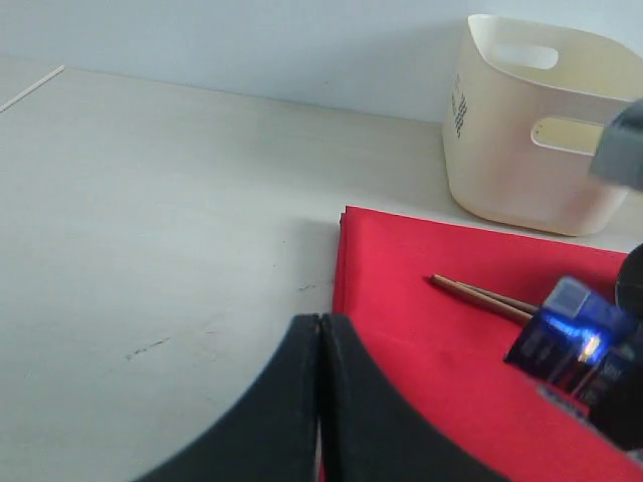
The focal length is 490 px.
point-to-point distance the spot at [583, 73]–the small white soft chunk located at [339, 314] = no small white soft chunk in this image
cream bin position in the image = [532, 151]
